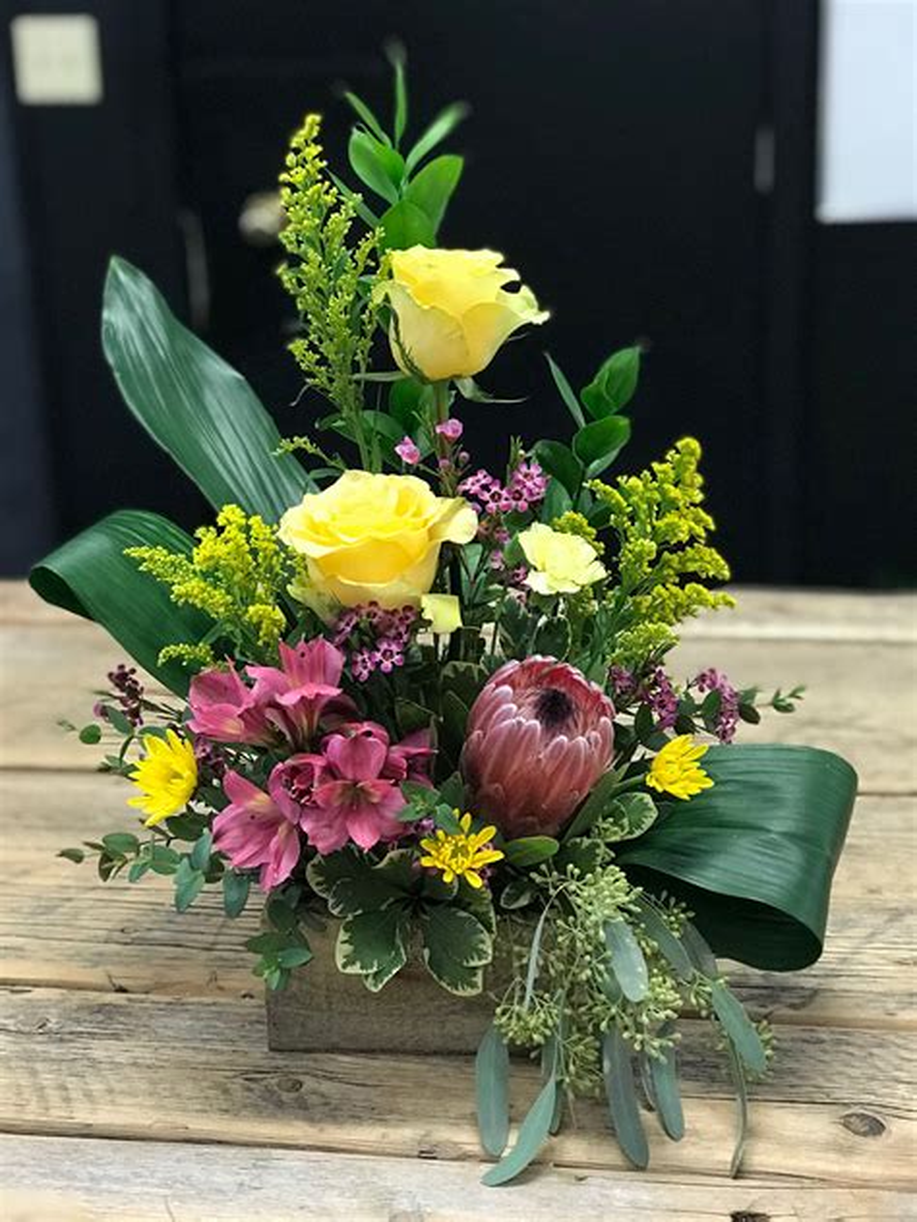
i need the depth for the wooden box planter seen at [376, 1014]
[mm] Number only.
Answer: 965
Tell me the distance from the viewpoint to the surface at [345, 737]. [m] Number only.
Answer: 0.897
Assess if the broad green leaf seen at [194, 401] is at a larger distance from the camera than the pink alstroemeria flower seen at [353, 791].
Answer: yes
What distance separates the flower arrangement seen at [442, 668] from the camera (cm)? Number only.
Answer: 95.3
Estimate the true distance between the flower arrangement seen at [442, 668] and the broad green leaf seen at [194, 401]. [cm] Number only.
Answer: 22.6
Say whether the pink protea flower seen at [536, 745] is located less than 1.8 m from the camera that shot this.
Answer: yes
